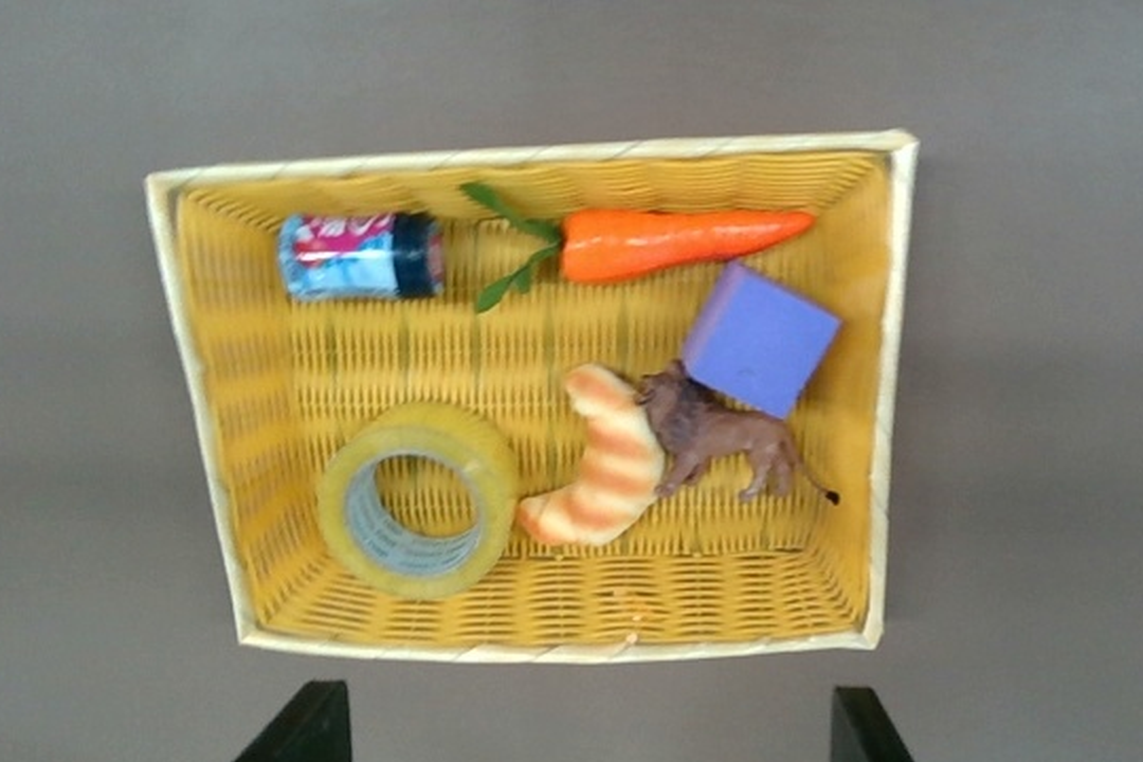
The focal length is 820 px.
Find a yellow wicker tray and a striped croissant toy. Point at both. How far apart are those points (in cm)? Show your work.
Yellow wicker tray: at (716, 574), depth ≈ 52.2 cm
Striped croissant toy: at (612, 490), depth ≈ 48.9 cm
Offset across the image ≈ 8.6 cm
Depth offset = 52.2 - 48.9 = 3.3 cm
Total distance = √(offset across the image² + depth offset²) = √(8.6² + 3.3²) = 9.2 cm
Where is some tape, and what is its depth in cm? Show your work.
Location: (409, 564)
Edge pixels: (352, 572), (494, 430)
Size in the image = √((494 - 352)² + (572 - 430)²) = 201 px
True size ≈ 12.0 cm
Distance = focal length · true size / size in the image = 820 · 12.0 / 201 = 49.0 cm
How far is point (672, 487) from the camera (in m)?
0.494
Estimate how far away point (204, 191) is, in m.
0.425
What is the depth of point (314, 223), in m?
0.439
